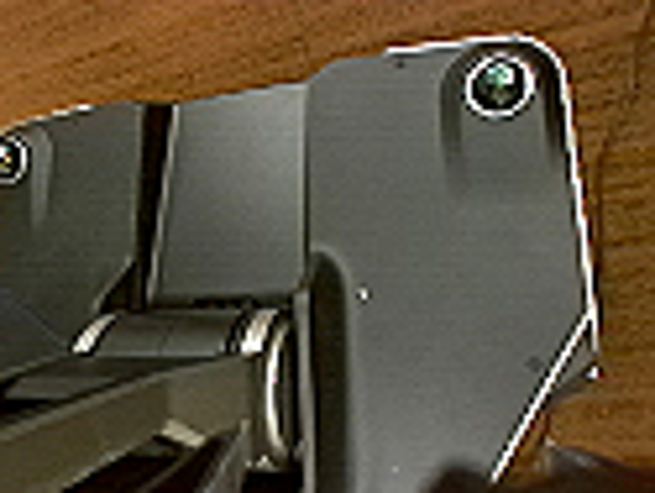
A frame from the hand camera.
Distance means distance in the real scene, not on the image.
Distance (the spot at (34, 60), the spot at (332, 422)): 868 millimetres
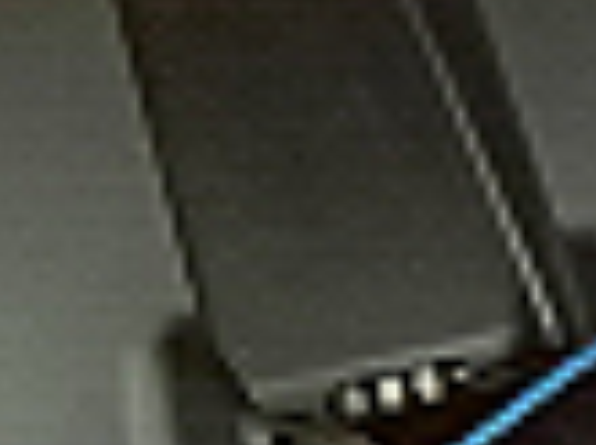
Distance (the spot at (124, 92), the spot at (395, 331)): 174 millimetres
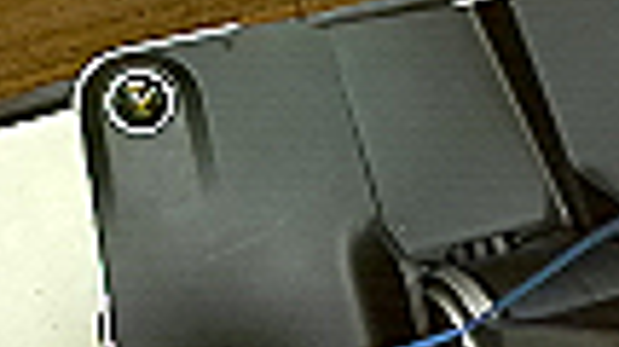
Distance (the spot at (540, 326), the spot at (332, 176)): 200 millimetres
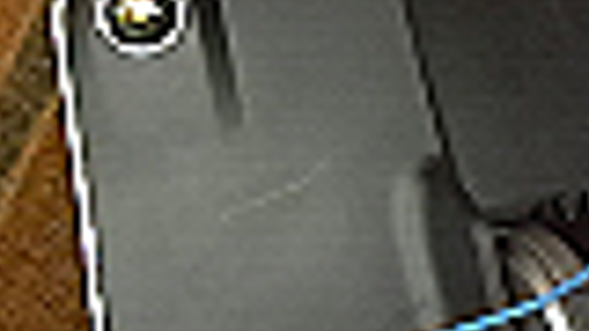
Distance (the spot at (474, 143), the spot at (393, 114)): 76 millimetres
